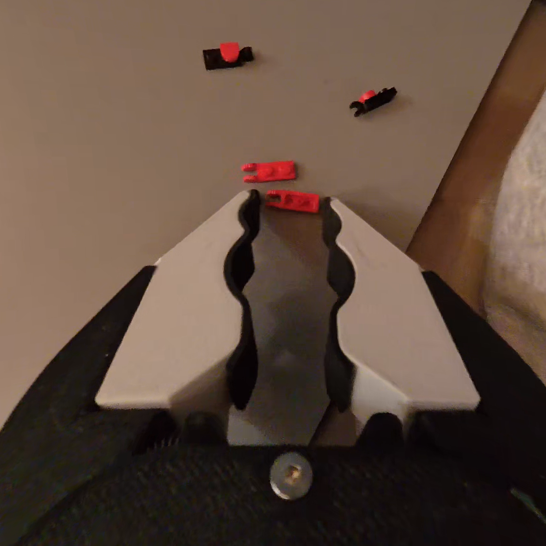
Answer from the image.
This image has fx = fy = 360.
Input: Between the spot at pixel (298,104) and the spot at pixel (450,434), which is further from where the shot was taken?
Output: The more distant is the spot at pixel (298,104).
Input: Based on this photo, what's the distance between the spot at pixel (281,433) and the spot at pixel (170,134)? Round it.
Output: About 5 inches, straight-line.
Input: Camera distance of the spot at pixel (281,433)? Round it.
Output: 6 inches, roughly.
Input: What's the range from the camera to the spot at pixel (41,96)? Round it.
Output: I'd estimate 6 inches.
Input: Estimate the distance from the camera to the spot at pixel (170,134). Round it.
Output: 6 inches, roughly.
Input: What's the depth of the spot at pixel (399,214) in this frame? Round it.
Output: 6 inches, roughly.
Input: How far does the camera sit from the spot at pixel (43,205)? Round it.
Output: Around 6 inches.
